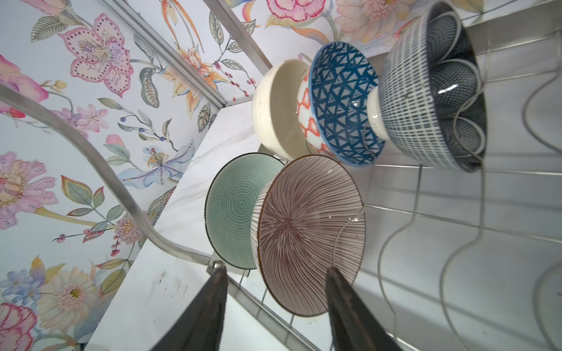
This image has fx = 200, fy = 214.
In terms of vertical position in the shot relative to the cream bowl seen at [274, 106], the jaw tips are further down.
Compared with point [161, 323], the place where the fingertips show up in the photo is higher.
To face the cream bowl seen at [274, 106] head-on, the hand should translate 0.3 cm right and 4.8 cm up.
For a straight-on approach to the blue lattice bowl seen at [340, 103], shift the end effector 8.6 cm right and 4.3 cm up.
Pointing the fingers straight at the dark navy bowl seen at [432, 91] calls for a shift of 9.2 cm right and 7.3 cm up.
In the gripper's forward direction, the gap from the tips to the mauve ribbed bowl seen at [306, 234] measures 8.1 cm.
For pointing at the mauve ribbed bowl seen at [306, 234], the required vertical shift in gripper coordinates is down.
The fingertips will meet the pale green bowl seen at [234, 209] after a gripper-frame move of 3.9 cm left, 4.4 cm down and 10.5 cm forward.
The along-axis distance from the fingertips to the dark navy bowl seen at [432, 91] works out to 5.5 cm.
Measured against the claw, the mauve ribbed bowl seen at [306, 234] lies right.
